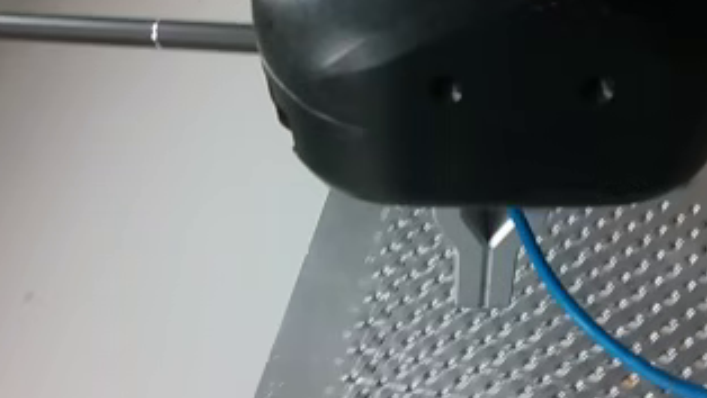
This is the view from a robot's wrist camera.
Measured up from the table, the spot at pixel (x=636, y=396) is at 0 cm.
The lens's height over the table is 41 cm.
